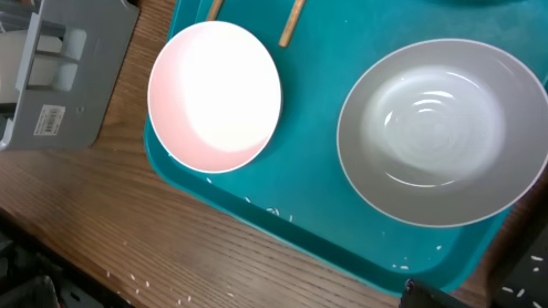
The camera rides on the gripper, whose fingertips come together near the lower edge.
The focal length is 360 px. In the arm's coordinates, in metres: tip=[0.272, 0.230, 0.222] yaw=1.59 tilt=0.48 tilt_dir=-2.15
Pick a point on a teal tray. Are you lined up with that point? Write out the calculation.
Teal tray: at (370, 12)
Where the gripper would land: (335, 166)
Gap right in the picture ≈ 0.020 m
Gap up in the picture ≈ 0.121 m
Picture right, in the arm's axes = (cos(yaw), sin(yaw)) = (cos(1.59), sin(1.59)) = (-0.019, 1.000)
Picture up, in the arm's axes = (-sin(yaw), cos(yaw)) = (-1.000, -0.019)
Move = gap right · picture right + gap up · picture up = 0.020 · (-0.019, 1.000) + 0.121 · (-1.000, -0.019) = (-0.121, 0.018) m
New position = tip + move = (0.272, 0.230) + (-0.121, 0.018) = (0.151, 0.248) m
Distance to move = √((-0.121)² + 0.018²) = 0.122 m
Lined up (within 0.02 m)? 0.122 ≥ 0.02, so no
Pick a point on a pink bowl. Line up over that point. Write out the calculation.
Pink bowl: at (215, 83)
Where the gripper would land: (335, 166)
Gap right in the picture ≈ -0.102 m
Gap up in the picture ≈ 0.069 m
Picture right, in the arm's axes = (cos(yaw), sin(yaw)) = (cos(1.59), sin(1.59)) = (-0.019, 1.000)
Picture up, in the arm's axes = (-sin(yaw), cos(yaw)) = (-1.000, -0.019)
Move = gap right · picture right + gap up · picture up = -0.102 · (-0.019, 1.000) + 0.069 · (-1.000, -0.019) = (-0.067, -0.103) m
New position = tip + move = (0.272, 0.230) + (-0.067, -0.103) = (0.205, 0.127) m
Distance to move = √((-0.067)² + (-0.103)²) = 0.123 m
Lined up before moving (within 0.02 m)? 0.123 ≥ 0.02, so no
